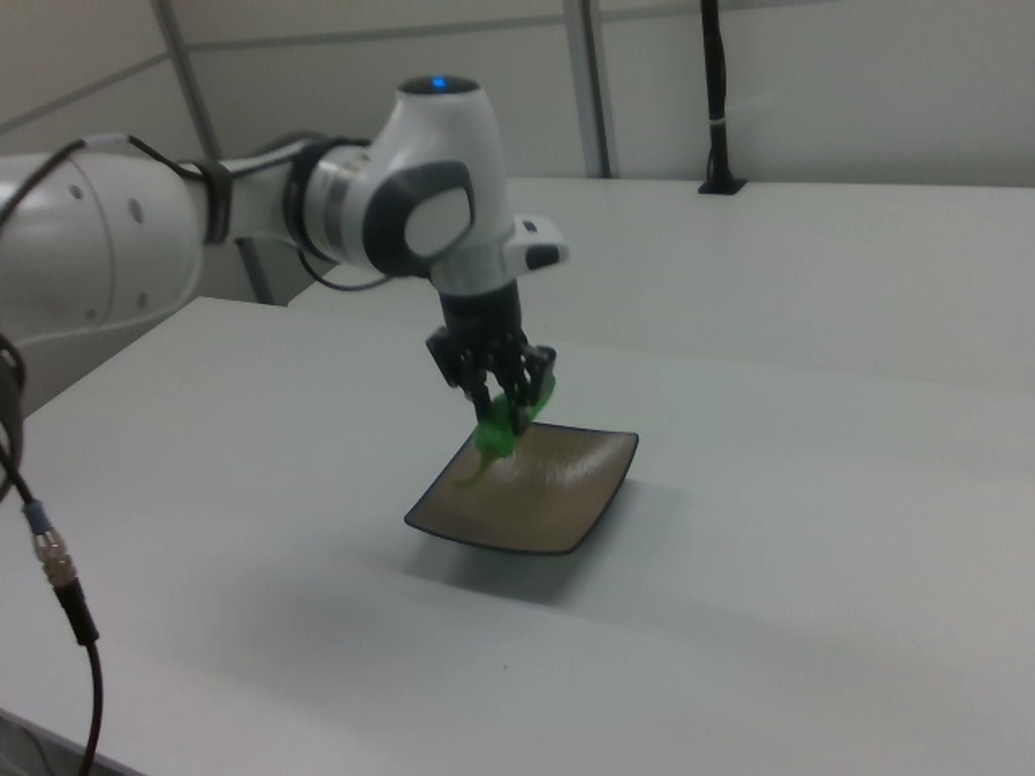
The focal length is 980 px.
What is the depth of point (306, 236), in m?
0.81
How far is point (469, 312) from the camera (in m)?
0.89
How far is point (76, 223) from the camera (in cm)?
56.2
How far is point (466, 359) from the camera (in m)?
0.96
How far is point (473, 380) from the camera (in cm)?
97.7
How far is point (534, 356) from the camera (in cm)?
92.8
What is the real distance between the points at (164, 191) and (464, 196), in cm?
25.6
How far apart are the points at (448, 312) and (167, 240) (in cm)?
34.0
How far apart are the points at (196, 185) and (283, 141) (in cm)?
11.7
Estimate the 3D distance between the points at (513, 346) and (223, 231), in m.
0.29
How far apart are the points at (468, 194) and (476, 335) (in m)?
0.16
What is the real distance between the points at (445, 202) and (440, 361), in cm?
24.6
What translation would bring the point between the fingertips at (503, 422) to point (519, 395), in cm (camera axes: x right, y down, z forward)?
1.7, -2.9, -4.9
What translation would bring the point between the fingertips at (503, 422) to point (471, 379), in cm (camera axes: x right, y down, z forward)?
-3.1, -4.5, -4.1
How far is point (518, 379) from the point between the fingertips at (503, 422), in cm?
6.9
